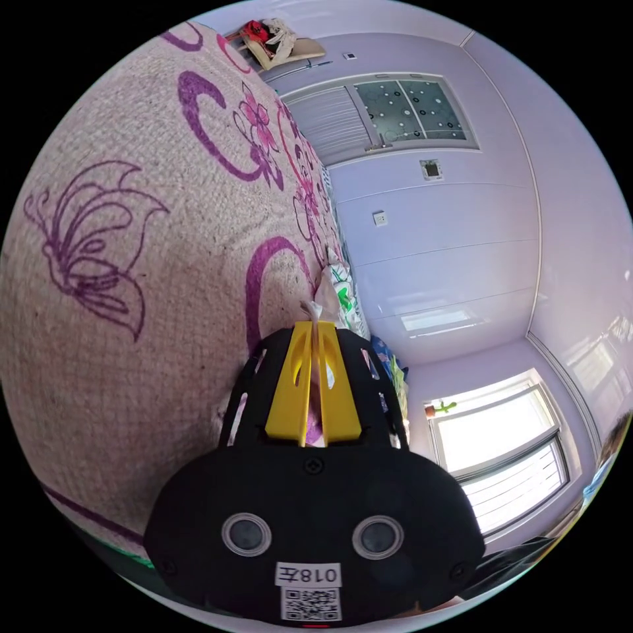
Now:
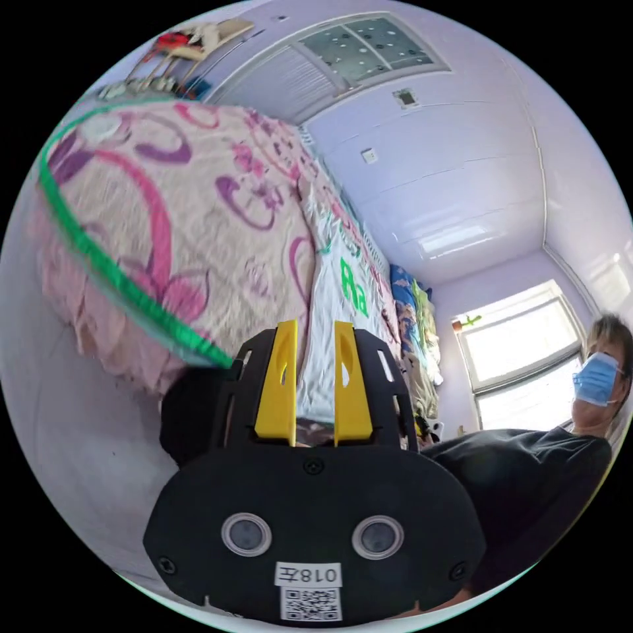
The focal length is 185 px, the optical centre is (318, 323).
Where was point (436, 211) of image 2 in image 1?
[429, 291]
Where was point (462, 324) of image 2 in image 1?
[435, 410]
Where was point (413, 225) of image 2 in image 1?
[400, 300]
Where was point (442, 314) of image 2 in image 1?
[415, 397]
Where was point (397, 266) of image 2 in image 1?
[378, 338]
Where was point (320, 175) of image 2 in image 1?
[330, 215]
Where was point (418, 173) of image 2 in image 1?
[421, 248]
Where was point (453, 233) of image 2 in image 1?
[441, 315]
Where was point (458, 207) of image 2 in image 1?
[452, 289]
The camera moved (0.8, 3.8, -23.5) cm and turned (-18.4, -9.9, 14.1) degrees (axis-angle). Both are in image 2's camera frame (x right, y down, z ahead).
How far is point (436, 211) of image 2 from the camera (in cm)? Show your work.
In image 1: (429, 291)
Lens distortion: too large to triangulate
Depth ~ 154.7 cm
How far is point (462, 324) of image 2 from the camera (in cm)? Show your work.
In image 1: (435, 410)
Lens distortion: too large to triangulate
Depth ~ 193.1 cm
